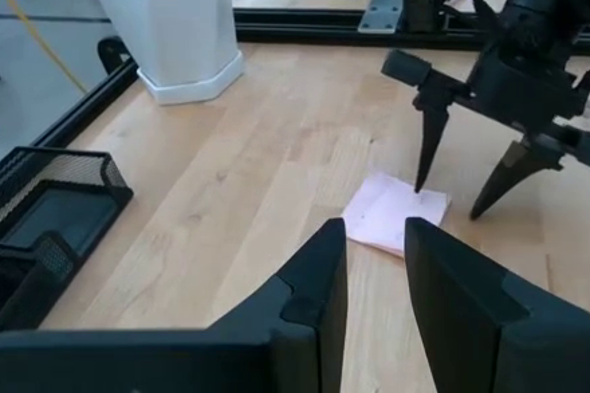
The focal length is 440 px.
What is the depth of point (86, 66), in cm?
244.7
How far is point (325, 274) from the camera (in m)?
0.074
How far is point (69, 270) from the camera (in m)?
0.342
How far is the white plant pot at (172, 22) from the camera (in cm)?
48.3
